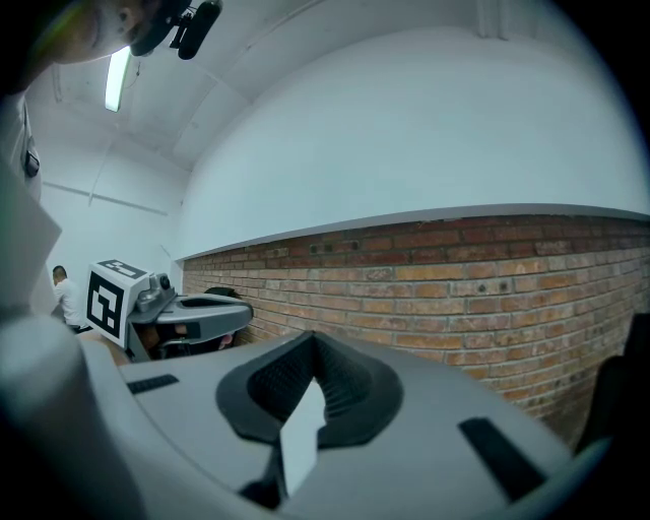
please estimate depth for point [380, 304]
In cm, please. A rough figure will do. About 52 cm.
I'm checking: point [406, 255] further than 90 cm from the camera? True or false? False.
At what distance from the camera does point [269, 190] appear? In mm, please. About 674 mm.
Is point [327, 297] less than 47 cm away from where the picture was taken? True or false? False.
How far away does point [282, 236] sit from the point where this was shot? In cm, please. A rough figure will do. About 65 cm.
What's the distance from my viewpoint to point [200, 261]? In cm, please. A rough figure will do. About 141 cm.
